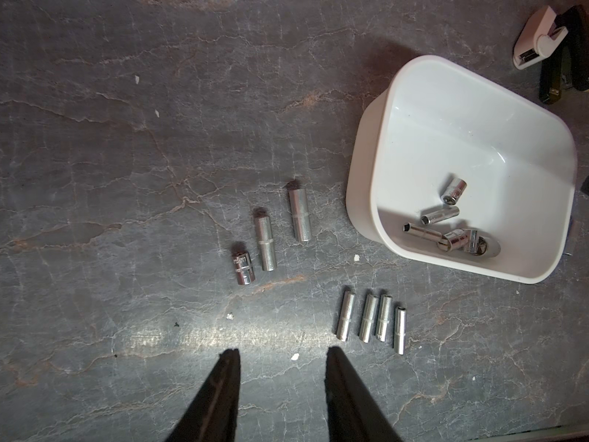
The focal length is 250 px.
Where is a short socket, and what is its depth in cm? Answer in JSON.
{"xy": [455, 189], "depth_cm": 29.3}
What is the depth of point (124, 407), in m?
0.21
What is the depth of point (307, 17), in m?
0.25
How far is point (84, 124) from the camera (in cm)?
19.9
